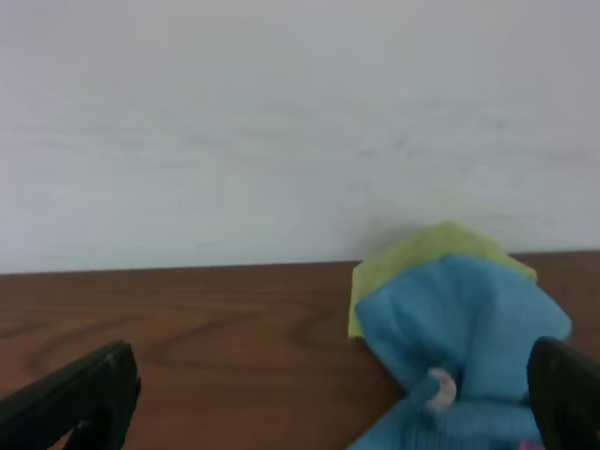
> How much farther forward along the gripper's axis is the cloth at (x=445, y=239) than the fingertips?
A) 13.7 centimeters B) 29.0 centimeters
B)
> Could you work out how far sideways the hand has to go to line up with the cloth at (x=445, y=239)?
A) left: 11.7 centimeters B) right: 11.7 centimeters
B)
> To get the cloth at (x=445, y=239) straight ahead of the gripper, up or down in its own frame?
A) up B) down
B)
